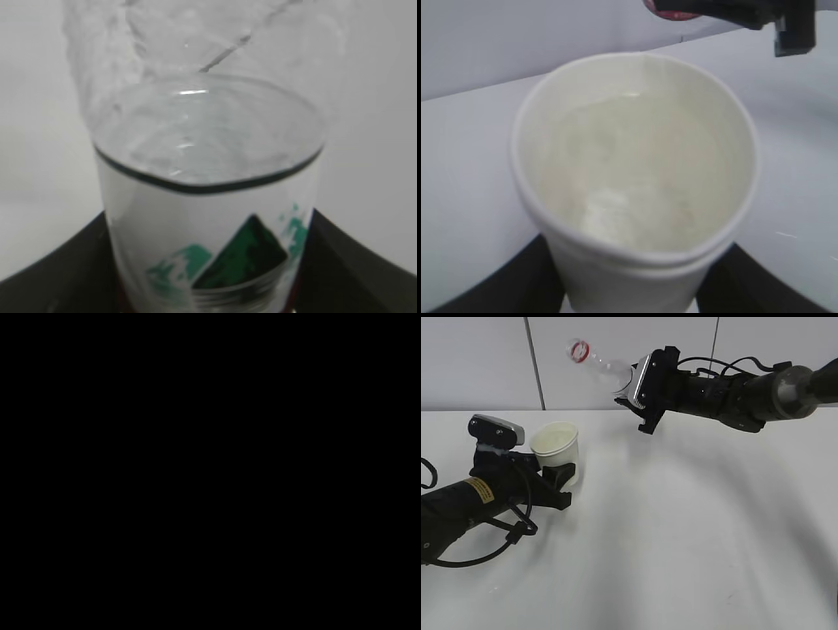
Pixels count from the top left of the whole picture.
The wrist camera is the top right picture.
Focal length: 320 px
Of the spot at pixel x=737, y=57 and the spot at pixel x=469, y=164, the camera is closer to the spot at pixel x=469, y=164.
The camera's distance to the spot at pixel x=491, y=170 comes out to 26.4 centimetres.
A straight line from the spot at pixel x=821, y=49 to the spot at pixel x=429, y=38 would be 52.6 centimetres long.
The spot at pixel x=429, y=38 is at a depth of 31.9 centimetres.
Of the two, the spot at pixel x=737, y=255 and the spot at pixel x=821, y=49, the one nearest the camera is the spot at pixel x=737, y=255.
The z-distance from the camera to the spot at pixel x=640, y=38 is 44.8 centimetres.
